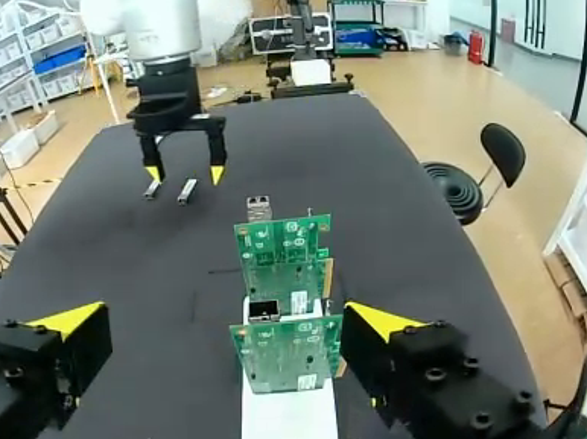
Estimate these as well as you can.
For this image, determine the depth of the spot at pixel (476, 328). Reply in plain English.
I'd say 29 cm.
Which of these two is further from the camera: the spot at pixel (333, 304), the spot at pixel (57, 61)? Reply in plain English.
The more distant is the spot at pixel (57, 61).
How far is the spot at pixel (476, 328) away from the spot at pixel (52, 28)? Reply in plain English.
Just about 404 cm.
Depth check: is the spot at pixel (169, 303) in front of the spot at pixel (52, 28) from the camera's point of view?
yes
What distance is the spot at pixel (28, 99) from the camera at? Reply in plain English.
It's 319 cm away.
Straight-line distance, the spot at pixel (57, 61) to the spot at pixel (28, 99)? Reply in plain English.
Somewhere around 89 cm.
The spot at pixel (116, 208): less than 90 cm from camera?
yes
